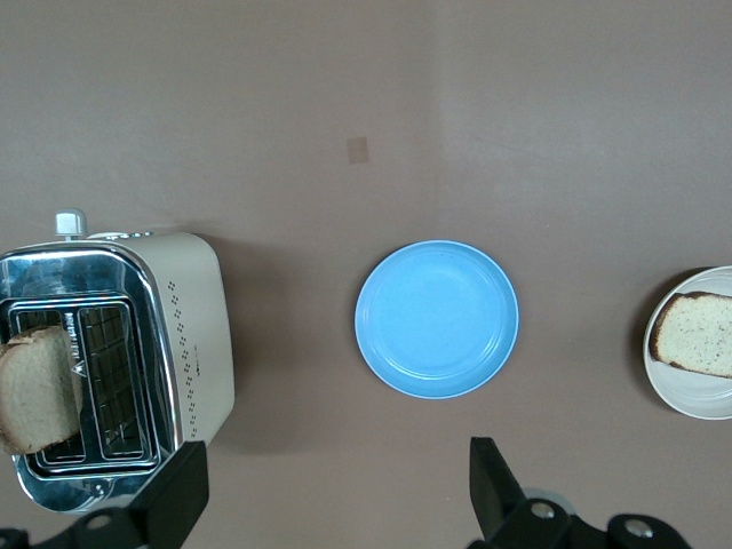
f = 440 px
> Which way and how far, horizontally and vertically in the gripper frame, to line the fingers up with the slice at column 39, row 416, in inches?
Left: 10.6 in, down: 2.8 in
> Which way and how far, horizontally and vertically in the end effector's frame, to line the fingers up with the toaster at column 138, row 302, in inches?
Left: 7.3 in, up: 1.0 in
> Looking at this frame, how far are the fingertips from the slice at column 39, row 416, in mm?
343 mm
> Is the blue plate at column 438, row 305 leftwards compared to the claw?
No
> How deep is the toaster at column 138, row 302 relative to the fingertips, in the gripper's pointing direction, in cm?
21.1 cm
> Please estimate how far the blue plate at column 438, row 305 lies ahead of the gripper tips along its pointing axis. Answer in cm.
39.0 cm
